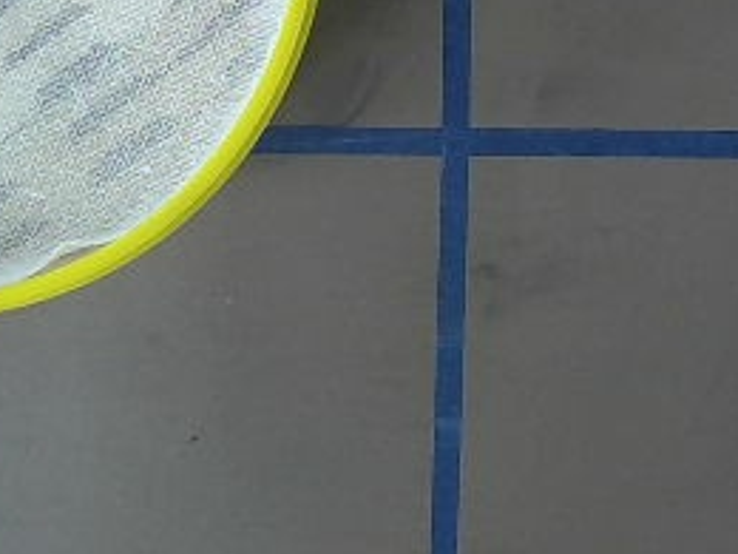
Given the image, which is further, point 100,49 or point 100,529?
point 100,529

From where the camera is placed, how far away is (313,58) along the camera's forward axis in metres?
0.46

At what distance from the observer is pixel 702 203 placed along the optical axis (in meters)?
0.47

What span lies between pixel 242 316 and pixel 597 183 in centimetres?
13.6

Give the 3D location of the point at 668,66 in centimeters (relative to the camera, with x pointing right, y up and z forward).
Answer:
(10.6, 7.4, 46.0)

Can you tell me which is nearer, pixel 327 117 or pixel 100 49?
pixel 100 49

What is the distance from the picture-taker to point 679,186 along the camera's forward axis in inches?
18.48

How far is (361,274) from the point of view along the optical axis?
1.555 feet

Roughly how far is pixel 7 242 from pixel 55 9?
6.8 cm

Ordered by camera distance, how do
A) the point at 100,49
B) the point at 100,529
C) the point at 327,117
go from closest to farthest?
the point at 100,49, the point at 327,117, the point at 100,529

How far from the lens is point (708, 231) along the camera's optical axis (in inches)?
18.64

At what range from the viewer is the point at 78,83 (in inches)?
14.68

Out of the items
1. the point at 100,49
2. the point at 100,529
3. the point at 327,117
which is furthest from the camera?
the point at 100,529

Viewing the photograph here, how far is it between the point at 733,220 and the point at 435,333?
115 millimetres

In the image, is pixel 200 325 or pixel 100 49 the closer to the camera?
pixel 100 49

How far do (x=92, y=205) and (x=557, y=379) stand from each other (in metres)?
0.19

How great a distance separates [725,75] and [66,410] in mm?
265

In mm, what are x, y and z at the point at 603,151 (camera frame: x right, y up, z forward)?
(84, 45, 466)

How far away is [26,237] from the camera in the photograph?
1.243 feet

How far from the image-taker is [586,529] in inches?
19.58

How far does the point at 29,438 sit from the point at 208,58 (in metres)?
0.18

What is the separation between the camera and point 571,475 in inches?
19.40

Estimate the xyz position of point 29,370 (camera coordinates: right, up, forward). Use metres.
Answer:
(-0.121, -0.033, 0.479)
